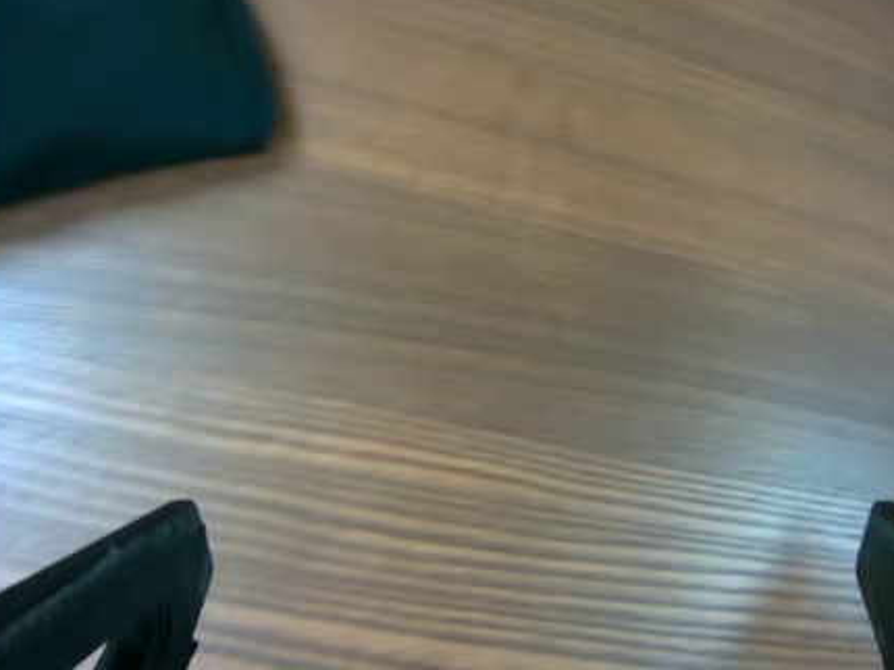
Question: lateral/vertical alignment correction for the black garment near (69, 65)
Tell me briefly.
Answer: Needs 19.8 cm left and 3.6 cm up to point at the black garment near (69, 65).

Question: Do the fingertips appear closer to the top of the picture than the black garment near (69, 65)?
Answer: No.

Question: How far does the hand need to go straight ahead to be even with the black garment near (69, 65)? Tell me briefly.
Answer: 22.4 cm or so.

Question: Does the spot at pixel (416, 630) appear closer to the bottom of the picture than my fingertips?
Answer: Yes.

